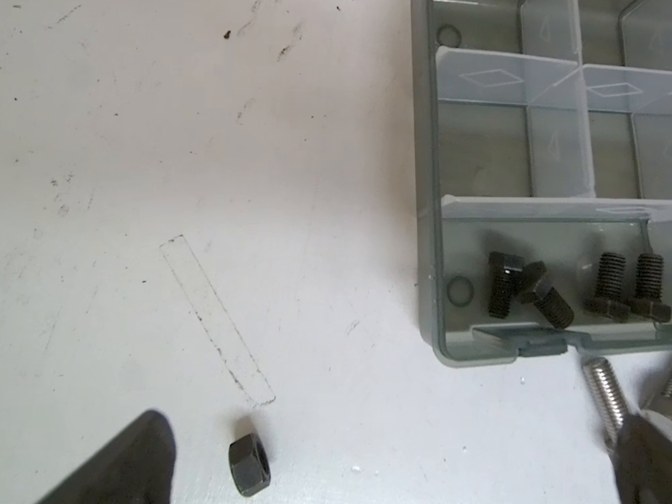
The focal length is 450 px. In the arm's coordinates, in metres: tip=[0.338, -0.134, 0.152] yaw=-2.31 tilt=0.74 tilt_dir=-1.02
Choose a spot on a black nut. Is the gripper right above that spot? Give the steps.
Black nut: pixel (247, 456)
Spot straight below the gripper: (327, 361)
Error right in the picture ≈ -0.036 m
Error up in the picture ≈ -0.035 m
Picture right, in the arm's axes = (cos(yaw), sin(yaw)) = (cos(-2.31), sin(-2.31)) = (-0.674, -0.739)
Picture up, in the arm's axes = (-sin(yaw), cos(yaw)) = (0.739, -0.674)
Move = error right × picture right + error up × picture up = -0.036 × (-0.674, -0.739) + (-0.035) × (0.739, -0.674) = (-0.002, 0.050) m
New position = tip + move = (0.338, -0.134) + (-0.002, 0.050) = (0.336, -0.084) m
Distance to move = √((-0.002)² + 0.050²) = 0.050 m
Lined up (within 0.02 m)? 0.050 ≥ 0.02, so no
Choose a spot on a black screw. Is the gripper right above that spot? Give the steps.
Black screw: pixel (505, 264)
Spot straight below the gripper: (327, 361)
Error right in the picture ≈ 0.089 m
Error up in the picture ≈ 0.045 m
Picture right, in the arm's axes = (cos(yaw), sin(yaw)) = (cos(-2.31), sin(-2.31)) = (-0.674, -0.739)
Picture up, in the arm's axes = (-sin(yaw), cos(yaw)) = (0.739, -0.674)
Move = error right × picture right + error up × picture up = 0.089 × (-0.674, -0.739) + 0.045 × (0.739, -0.674) = (-0.027, -0.096) m
New position = tip + move = (0.338, -0.134) + (-0.027, -0.096) = (0.311, -0.230) m
Distance to move = √((-0.027)² + (-0.096)²) = 0.100 m
Lined up (within 0.02 m)? 0.100 ≥ 0.02, so no
